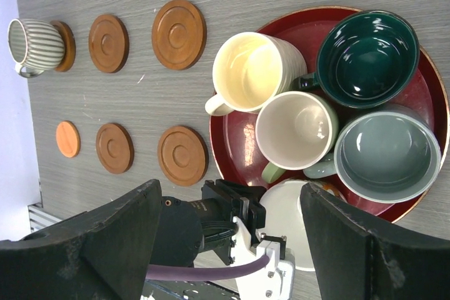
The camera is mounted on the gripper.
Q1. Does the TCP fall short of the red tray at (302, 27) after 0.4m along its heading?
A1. no

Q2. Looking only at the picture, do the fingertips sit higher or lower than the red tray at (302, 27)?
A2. lower

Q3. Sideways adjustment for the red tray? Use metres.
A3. 0.092m to the right

